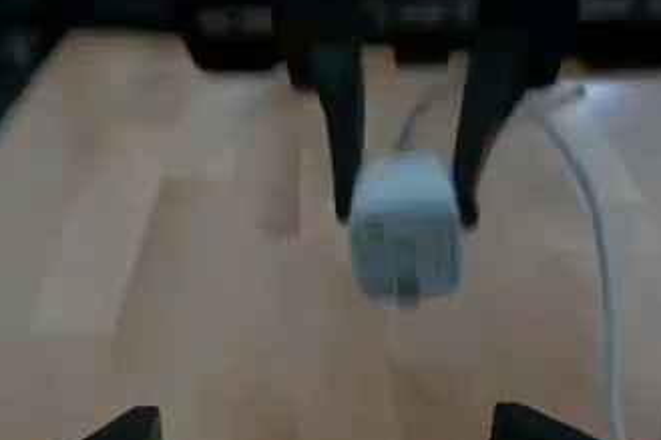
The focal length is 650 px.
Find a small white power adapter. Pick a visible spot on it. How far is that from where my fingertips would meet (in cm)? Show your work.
Where the fingertips would meet: pixel (321, 427), depth ≈ 10.9 cm
Small white power adapter: pixel (404, 215), depth ≈ 19.1 cm
Ahead = object depth - fingertip depth = 19.1 - 10.9 = 8.2 cm
Right of the fingertips ≈ 3.3 cm
Down from the fingertips ≈ -4.8 cm
Distance = sqrt(ahead^2 + right^2 + down^2) = sqrt(8.2^2 + 3.3^2 + (-4.8)^2) = 10.1 cm
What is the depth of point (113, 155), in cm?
43.1
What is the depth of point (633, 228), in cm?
39.2
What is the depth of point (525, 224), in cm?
39.0
